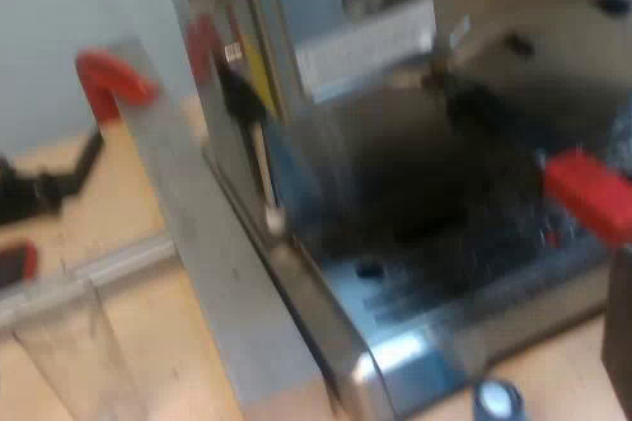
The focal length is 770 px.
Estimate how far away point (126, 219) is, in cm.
68.8
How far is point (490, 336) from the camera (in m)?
0.46
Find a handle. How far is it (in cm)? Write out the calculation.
Pixel: (597, 192)
Edges: (580, 223), (618, 172)
Apparent size = √((618 − 580)² + (223 − 172)²) = 64 px
Actual size ≈ 2.7 cm
Depth = focal length × actual size / apparent size = 770 × 2.7 / 64 = 32.5 cm
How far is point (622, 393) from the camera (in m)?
0.12
